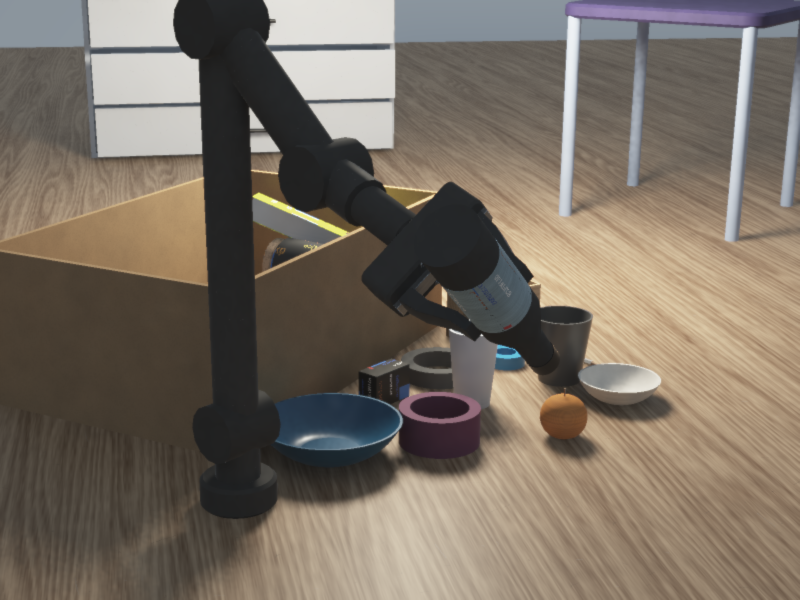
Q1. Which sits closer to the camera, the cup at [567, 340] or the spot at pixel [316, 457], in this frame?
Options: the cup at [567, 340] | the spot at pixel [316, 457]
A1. the spot at pixel [316, 457]

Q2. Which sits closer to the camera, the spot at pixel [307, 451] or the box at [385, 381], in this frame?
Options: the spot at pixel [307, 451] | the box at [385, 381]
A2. the spot at pixel [307, 451]

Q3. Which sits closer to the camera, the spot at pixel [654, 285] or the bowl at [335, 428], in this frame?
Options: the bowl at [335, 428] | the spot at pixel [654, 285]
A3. the bowl at [335, 428]

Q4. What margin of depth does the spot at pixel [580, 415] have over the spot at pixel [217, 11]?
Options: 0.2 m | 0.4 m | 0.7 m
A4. 0.4 m

